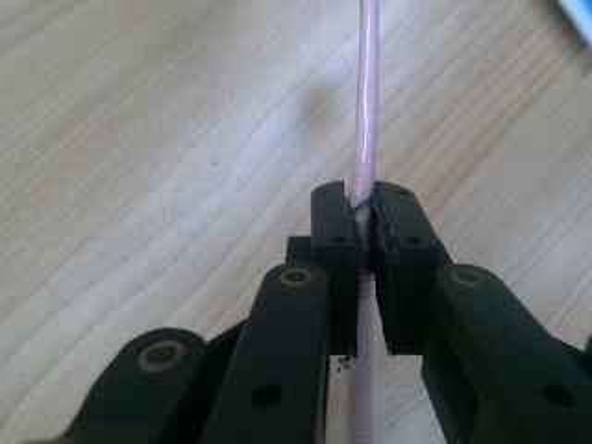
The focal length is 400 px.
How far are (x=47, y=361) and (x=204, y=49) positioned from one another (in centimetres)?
13.3

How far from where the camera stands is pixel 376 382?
15.8 centimetres

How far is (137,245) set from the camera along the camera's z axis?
15.9cm

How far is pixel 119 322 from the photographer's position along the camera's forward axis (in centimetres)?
15.8

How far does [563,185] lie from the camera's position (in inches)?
6.42

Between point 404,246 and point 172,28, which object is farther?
point 172,28

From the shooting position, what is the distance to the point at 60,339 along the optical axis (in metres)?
0.157

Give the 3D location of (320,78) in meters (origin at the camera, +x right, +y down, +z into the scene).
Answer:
(0.011, -0.059, 0.163)

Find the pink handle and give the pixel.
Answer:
(367, 111)

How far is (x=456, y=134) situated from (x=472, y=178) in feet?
0.066

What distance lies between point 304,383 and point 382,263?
0.144 ft

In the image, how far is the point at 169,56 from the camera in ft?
0.534

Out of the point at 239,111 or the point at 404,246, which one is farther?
the point at 239,111

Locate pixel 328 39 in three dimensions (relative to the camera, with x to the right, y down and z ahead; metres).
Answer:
(0.014, -0.075, 0.164)

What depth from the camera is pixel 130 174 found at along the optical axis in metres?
0.160

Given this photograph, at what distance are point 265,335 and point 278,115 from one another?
0.116 metres

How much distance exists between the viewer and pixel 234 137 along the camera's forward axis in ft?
0.530

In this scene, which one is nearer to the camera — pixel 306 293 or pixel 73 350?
pixel 306 293
